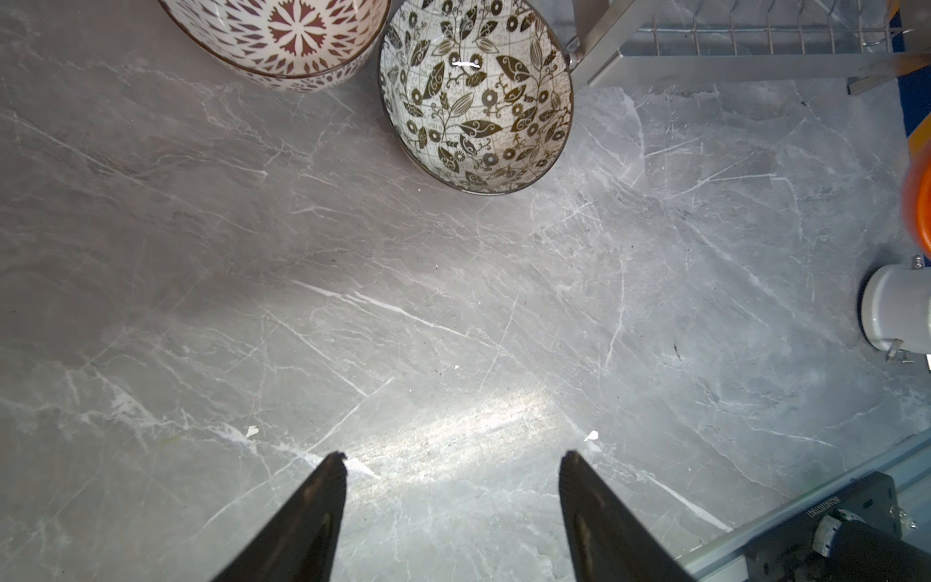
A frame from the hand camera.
Q1. In the camera view, which horizontal direction from the white lattice bowl near (298,45) is the gripper in?
A1. right

Q2. In which vertical direction within the image would the gripper move away from the white lattice bowl near (298,45)?
A2. down

Q3. Compared with the leaf-patterned bowl near (473,75), which side is the white lattice bowl near (298,45) on in the image, left or right?
A3. left

Q4. gripper goes 400 mm forward, fingertips past the white lattice bowl near (298,45)? Write 1 for yes and 0 for no.
A4. 1

